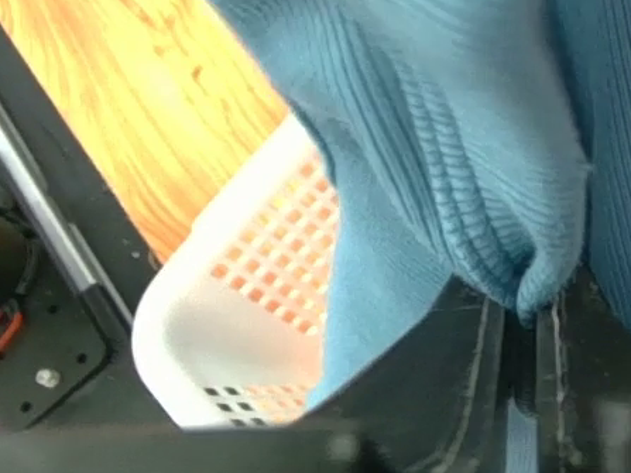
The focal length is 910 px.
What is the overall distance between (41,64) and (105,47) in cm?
5.0

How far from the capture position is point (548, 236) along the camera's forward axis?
4.12 inches

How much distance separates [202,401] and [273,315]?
0.07 m

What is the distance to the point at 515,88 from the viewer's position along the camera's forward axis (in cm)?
8.5

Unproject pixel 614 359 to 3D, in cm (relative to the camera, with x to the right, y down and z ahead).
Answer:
(3.1, 1.3, 9.2)

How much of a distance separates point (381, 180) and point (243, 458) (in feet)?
0.27

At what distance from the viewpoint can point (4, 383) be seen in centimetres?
58.7

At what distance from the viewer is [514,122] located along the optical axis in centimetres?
9.0

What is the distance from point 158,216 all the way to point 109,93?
0.11 meters

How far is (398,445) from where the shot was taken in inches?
2.93

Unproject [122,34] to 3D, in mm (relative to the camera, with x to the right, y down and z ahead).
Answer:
(-128, -140, 661)

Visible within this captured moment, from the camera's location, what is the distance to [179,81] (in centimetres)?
62.5

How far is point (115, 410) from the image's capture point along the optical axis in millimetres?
556

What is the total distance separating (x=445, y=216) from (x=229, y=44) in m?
0.53

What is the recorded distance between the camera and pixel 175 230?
58.6 centimetres

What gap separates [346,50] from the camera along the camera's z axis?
0.342 feet

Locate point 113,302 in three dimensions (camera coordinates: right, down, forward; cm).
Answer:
(-11.5, 3.8, 58.9)

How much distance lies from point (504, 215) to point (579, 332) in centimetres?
1.7
